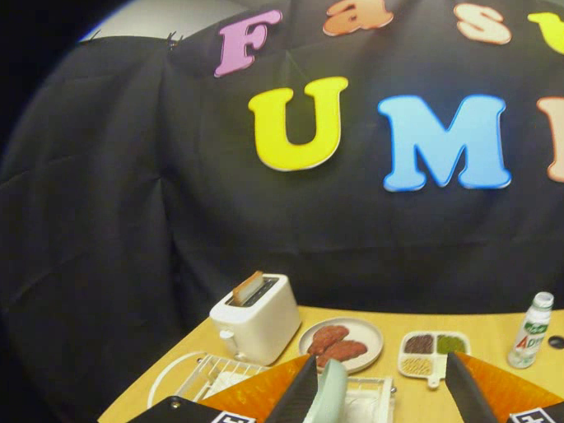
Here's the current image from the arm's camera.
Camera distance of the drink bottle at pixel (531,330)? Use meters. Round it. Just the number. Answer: 0.26
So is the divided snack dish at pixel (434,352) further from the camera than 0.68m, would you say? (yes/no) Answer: No
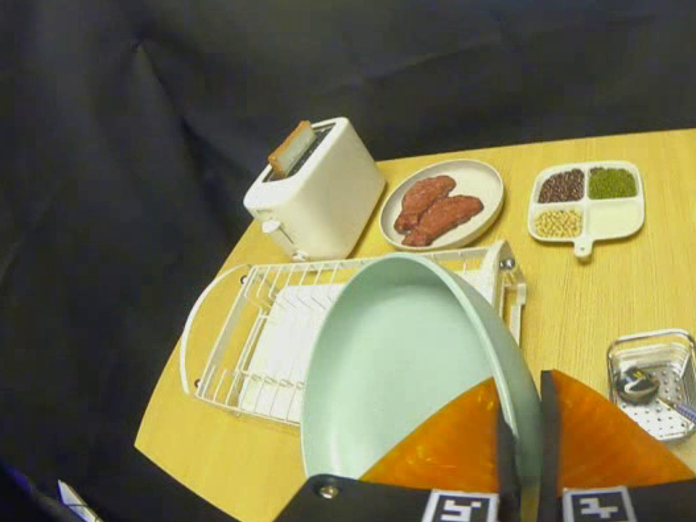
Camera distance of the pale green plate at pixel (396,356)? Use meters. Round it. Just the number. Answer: 0.22
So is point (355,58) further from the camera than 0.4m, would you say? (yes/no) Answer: Yes
